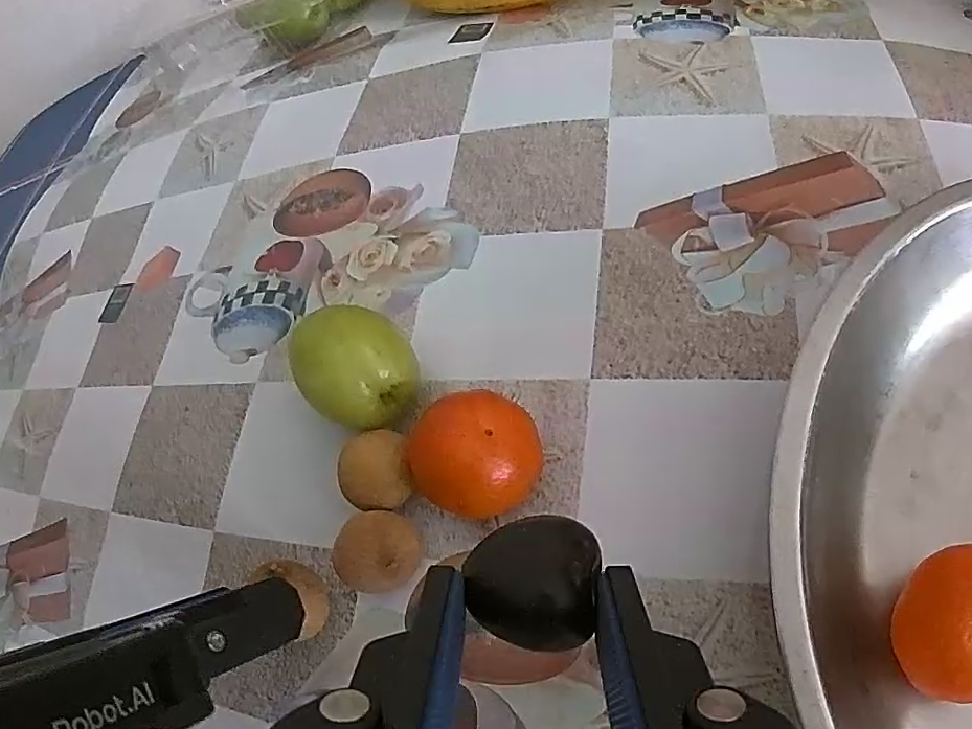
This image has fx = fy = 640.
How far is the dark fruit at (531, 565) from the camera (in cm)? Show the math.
Physical size ≈ 2.6 cm
Endpoints: (524, 648), (536, 516)
Size in pixels = √((536 - 524)² + (648 - 516)²) = 133 px
Depth = focal length × physical size / size in pixels = 640 × 2.6 / 133 = 12.5 cm
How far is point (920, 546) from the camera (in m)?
0.151
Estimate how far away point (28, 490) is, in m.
0.258
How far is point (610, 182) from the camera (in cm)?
23.1
